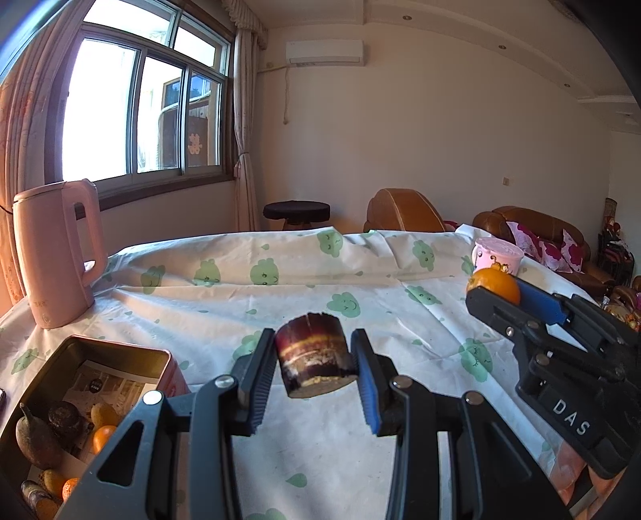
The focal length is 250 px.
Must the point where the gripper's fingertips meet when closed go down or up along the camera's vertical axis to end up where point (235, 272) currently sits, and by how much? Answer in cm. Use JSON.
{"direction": "up", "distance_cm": 3.7}

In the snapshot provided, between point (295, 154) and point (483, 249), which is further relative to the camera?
point (295, 154)

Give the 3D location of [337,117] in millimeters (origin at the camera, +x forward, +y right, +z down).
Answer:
(2085, 239, -1567)

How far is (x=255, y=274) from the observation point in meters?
0.372

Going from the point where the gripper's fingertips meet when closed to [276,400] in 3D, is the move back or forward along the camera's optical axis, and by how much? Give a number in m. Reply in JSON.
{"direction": "forward", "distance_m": 0.053}

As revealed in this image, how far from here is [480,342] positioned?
0.239m

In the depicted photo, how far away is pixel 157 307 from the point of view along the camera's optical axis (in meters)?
0.290

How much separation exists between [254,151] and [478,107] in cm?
249.8

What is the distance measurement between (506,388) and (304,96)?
269.7 cm

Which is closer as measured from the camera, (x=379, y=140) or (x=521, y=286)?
(x=521, y=286)

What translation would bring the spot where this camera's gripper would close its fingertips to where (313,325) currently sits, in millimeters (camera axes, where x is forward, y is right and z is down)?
(-29, 0, -13)

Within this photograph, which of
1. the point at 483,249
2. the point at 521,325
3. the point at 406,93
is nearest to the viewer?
the point at 521,325

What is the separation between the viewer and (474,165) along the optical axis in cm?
201.9

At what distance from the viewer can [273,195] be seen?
2499 mm

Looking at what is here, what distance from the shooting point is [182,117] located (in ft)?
4.379

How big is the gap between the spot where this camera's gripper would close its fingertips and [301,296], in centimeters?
21.7

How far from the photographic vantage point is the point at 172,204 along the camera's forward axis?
54.30 inches

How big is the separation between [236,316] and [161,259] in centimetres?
19.0

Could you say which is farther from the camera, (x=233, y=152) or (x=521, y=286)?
(x=233, y=152)

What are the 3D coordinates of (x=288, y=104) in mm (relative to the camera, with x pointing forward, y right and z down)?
(2083, -258, -1755)

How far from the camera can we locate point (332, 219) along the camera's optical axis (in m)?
2.527

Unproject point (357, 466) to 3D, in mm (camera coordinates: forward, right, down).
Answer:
(129, 30, 134)

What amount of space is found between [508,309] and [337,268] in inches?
11.98

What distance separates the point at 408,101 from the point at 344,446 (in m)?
2.719

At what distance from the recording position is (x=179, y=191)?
4.670ft

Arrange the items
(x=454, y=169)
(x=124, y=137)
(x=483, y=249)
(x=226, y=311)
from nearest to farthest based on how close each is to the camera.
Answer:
1. (x=226, y=311)
2. (x=483, y=249)
3. (x=124, y=137)
4. (x=454, y=169)

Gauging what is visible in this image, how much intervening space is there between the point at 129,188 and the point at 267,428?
1422 mm
